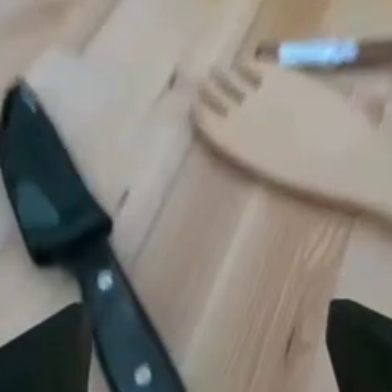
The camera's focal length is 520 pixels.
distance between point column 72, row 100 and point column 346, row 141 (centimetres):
13.2
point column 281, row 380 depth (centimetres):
17.7
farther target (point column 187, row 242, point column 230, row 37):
point column 230, row 37
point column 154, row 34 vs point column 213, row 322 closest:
point column 213, row 322
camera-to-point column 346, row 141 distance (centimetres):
24.0
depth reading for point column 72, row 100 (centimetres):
25.5
